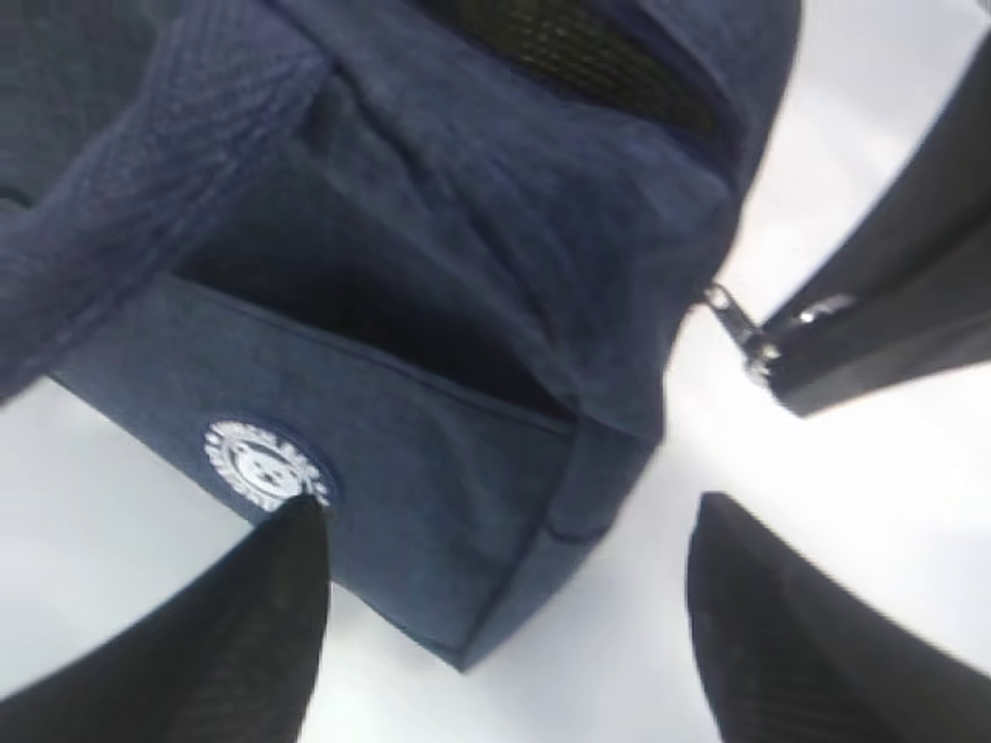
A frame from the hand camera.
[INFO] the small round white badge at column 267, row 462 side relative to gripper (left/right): Left
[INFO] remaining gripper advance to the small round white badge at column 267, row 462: 6 cm
